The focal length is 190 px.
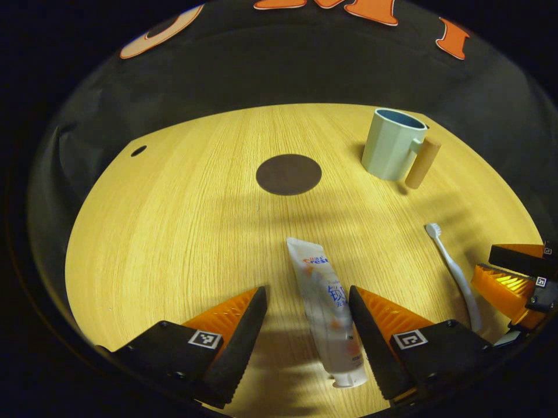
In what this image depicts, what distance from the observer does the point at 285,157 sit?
0.285 metres

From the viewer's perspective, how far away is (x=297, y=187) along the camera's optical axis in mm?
235

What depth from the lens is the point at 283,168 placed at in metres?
0.264

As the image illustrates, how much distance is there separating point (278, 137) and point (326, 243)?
262 mm

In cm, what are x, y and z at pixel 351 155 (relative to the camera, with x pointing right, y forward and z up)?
(11.8, 28.1, 10.3)

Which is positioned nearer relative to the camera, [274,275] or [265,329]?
[265,329]

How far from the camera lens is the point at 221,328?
83 millimetres

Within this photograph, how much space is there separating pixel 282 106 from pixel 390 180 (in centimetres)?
44.1

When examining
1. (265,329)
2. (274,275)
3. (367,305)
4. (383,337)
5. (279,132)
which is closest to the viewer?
(383,337)

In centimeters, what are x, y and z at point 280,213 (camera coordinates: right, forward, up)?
(0.1, 21.2, -0.6)

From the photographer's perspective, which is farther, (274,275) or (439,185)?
(439,185)

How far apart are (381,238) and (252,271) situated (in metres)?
0.141

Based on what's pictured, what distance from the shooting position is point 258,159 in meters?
0.291

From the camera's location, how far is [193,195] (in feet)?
0.824

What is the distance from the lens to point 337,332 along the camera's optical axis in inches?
4.08

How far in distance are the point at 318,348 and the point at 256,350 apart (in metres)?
0.056

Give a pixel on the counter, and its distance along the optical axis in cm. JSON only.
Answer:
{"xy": [167, 221], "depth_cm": 22.4}

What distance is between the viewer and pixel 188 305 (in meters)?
0.148
